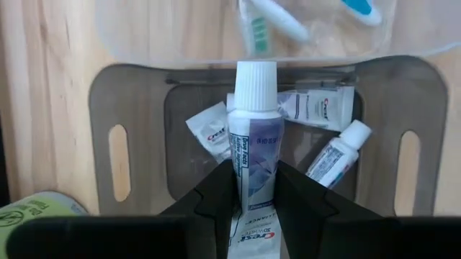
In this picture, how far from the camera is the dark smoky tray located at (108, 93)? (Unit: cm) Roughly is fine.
23
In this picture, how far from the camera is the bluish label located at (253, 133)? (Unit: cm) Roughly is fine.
8
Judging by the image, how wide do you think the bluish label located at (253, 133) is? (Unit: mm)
11
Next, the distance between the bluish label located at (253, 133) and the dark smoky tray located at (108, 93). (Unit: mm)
197
